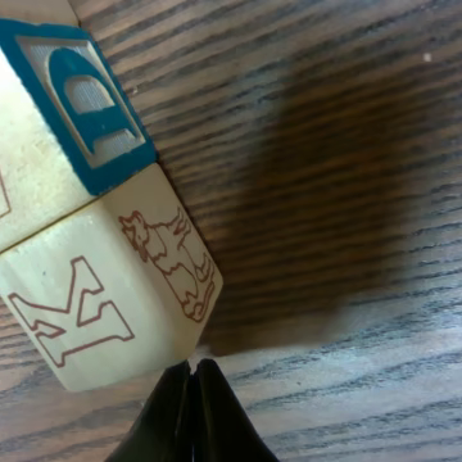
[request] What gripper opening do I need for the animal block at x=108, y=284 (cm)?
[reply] 3.8
